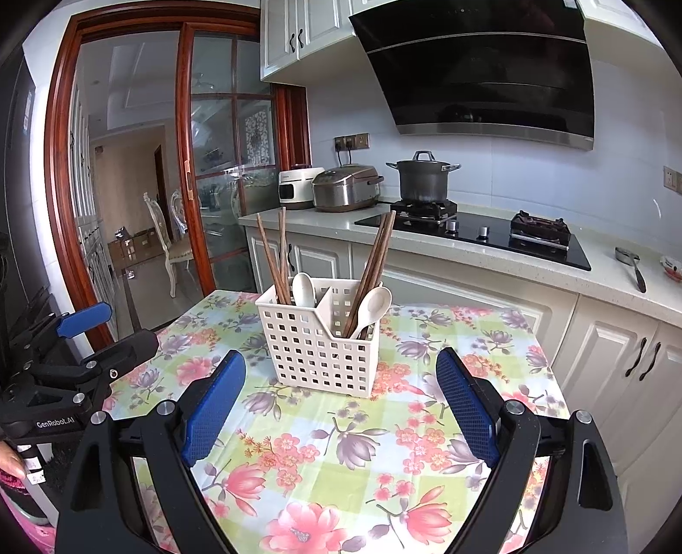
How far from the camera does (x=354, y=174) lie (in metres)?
1.15

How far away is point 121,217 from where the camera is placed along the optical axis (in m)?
4.19

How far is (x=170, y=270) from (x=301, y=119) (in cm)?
191.0

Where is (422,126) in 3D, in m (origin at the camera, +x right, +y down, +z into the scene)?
(0.365, -0.683, 1.029)

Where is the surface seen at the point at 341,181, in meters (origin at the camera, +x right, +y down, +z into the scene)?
(0.004, -0.426, 1.140)

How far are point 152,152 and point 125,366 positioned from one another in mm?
6504

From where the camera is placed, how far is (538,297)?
1.793 ft

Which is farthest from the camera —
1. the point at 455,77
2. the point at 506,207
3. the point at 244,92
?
the point at 244,92

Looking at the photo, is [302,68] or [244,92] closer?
[302,68]

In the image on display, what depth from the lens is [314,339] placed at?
0.32 m

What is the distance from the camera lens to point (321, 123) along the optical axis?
1.52 meters

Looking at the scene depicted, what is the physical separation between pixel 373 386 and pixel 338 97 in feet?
5.27

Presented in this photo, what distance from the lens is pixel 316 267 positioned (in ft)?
3.65

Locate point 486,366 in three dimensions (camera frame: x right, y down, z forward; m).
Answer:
(0.243, 0.147, 0.378)

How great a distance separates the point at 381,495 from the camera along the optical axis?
21.2 cm

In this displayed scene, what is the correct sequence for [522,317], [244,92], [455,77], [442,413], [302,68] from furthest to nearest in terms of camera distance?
[244,92] > [302,68] > [455,77] > [522,317] > [442,413]

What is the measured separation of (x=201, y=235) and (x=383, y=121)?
3.877 feet

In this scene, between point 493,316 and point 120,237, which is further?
point 120,237

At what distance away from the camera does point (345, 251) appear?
0.96 meters

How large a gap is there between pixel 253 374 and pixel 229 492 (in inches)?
8.39

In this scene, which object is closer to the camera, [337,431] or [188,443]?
[188,443]

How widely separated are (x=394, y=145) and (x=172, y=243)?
2636mm

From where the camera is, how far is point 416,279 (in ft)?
2.63
